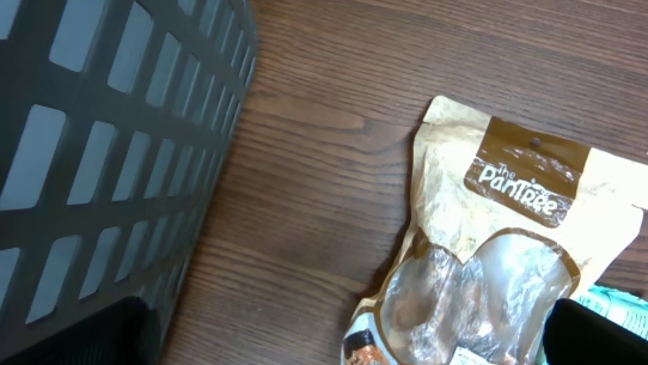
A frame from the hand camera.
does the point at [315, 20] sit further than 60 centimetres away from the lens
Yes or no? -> No
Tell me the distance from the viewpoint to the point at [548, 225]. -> 25.3 centimetres from the camera.
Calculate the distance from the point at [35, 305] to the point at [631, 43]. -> They're about 39.3 centimetres apart.
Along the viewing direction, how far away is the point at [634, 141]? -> It's 28.4 centimetres away.
